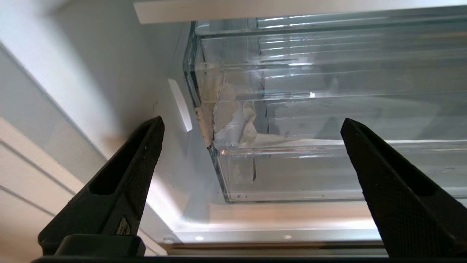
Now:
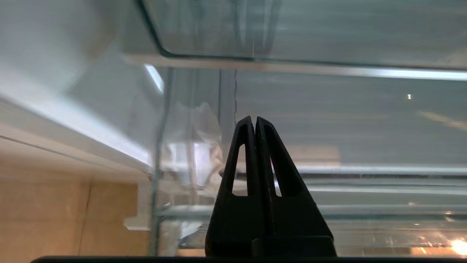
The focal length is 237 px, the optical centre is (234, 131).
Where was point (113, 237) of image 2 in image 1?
out of view
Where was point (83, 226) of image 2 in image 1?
out of view
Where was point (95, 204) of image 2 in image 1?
out of view
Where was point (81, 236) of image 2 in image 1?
out of view
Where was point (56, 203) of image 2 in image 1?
out of view
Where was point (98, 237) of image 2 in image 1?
out of view
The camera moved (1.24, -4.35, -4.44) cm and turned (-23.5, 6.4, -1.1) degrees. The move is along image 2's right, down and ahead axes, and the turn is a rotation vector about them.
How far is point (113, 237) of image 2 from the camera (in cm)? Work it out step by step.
Same point in image 1: out of view, so can't triangulate
Depth ≈ 99.5 cm
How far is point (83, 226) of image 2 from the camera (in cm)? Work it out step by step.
Same point in image 1: out of view, so can't triangulate
Depth ≈ 99.9 cm
